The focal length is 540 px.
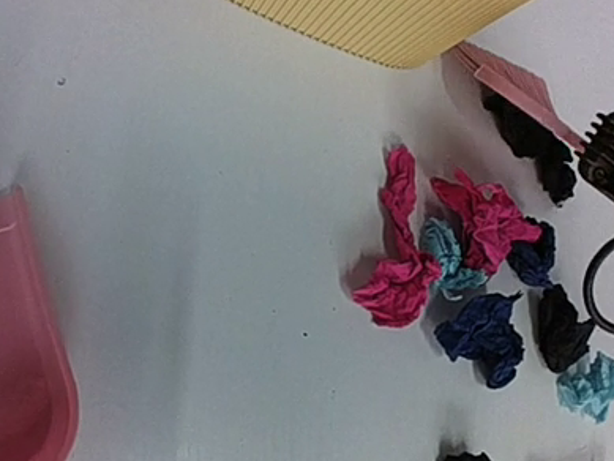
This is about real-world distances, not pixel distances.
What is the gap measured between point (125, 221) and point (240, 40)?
0.128m

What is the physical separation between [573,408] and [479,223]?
0.542 feet

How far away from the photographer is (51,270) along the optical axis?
22.1 cm

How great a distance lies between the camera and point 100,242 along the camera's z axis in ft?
0.770

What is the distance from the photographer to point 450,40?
314 millimetres

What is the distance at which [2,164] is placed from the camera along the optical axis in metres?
0.221

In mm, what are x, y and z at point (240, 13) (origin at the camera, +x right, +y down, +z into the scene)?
(-38, -129, 301)

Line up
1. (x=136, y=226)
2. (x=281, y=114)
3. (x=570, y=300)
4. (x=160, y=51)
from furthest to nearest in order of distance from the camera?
(x=570, y=300) > (x=281, y=114) > (x=160, y=51) > (x=136, y=226)

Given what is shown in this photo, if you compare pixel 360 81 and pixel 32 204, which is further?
pixel 360 81

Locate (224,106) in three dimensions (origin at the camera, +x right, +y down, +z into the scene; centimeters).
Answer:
(-4.4, -6.7, 28.1)

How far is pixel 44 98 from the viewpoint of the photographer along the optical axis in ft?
0.779

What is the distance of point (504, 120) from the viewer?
14.94 inches

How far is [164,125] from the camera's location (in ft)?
0.863

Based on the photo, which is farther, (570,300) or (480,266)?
(570,300)

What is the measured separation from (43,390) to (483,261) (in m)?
0.247

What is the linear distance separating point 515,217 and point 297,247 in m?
0.143

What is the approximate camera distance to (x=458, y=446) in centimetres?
29.7

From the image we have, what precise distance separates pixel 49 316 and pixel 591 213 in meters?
0.409

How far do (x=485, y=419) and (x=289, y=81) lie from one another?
0.237 metres

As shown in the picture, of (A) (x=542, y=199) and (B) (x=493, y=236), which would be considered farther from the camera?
(A) (x=542, y=199)

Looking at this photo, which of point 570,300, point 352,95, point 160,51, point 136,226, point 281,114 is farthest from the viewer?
point 570,300

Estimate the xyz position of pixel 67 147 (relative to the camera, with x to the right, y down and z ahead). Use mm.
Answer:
(-114, -41, 238)

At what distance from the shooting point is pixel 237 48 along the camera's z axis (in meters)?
0.294
